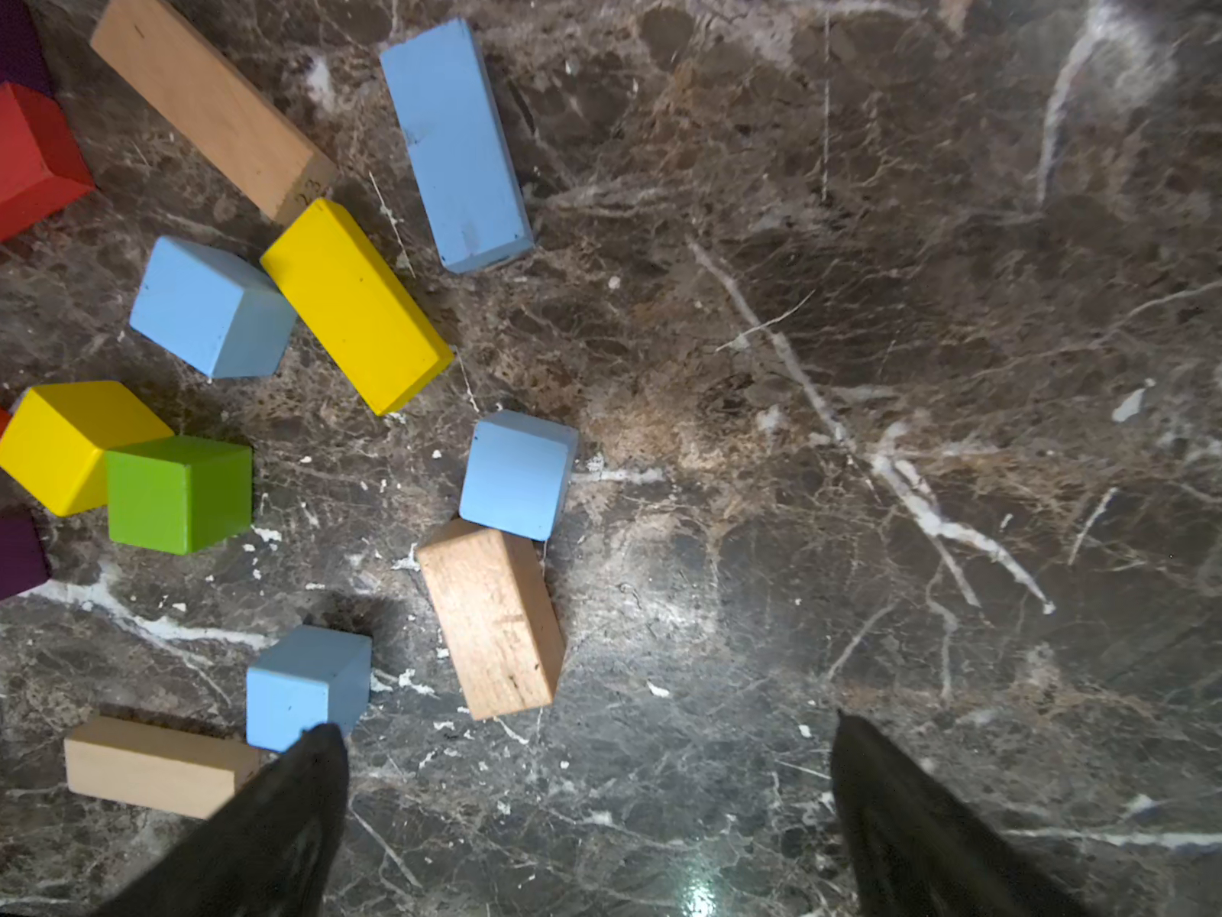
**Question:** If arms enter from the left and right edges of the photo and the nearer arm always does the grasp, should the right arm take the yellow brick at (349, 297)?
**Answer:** No.

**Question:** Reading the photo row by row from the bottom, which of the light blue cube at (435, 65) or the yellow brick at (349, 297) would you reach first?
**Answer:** The yellow brick.

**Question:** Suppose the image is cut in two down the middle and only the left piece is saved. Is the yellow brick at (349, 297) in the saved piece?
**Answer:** Yes.

